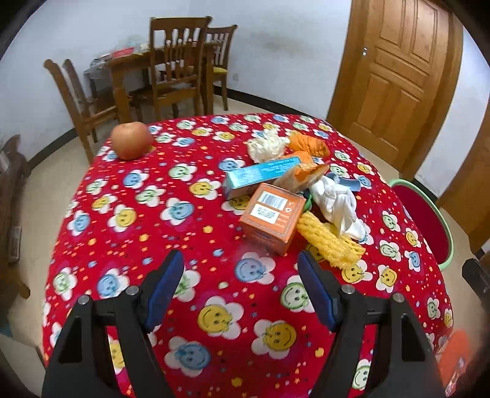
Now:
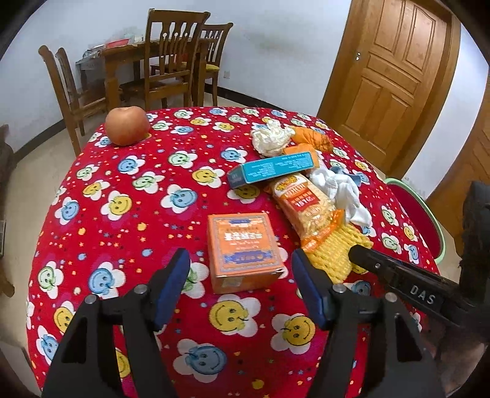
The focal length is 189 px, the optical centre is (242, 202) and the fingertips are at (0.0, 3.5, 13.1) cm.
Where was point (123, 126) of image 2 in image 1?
[127, 142]
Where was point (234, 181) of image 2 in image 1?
[226, 191]
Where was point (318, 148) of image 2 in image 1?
[314, 154]
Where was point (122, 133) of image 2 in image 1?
[127, 149]
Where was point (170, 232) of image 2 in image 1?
[168, 242]
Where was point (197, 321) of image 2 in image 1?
[187, 321]
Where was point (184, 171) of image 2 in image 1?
[183, 184]
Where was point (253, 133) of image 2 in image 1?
[249, 143]
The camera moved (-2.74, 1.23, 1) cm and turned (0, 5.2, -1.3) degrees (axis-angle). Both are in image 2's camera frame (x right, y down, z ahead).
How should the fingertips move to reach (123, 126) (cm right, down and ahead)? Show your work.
Same point in image 1: (127, 142)
Lens distortion: too large to triangulate
Depth by eye ≈ 22.4 cm
Right of the camera ≈ -17.8 cm
Down from the camera ≈ -11.3 cm
From the fingertips = (right, down, depth) - fingertips = (-17.8, -11.3, 22.4) - (0.0, 3.5, 13.1) = (-17.8, -14.8, 9.3) cm
Would the fingertips close on that exact spot? no
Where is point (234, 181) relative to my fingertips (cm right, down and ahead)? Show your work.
Same point in image 1: (226, 191)
Lens distortion: small
Without the rotation = (226, 191) rotated by (0, -5.2, 1.3) degrees = (209, 190)
Disparity in x = 209 - 234 = -25 px
Pixels from centre = 209 - 242 = -33 px
Depth = (focal length * move right - pixels from centre * move ahead) / disparity = (189 * (-2.74) - (-33) * 1) / (-25) = (-517.86 - (-33)) / (-25) = -484.86 / (-25) = 19.4 cm
Right of the camera = (x - centre x) * depth / focal length = (234 - 242) * 19.4 / 189 = -0.8 cm
Down from the camera = (y - centre y) * depth / focal length = (181 - 202) * 19.4 / 189 = -2.2 cm
From the fingertips = (right, down, depth) - fingertips = (-0.8, -2.2, 19.4) - (0.0, 3.5, 13.1) = (-0.8, -5.7, 6.3) cm
Would the fingertips close on that exact spot? no
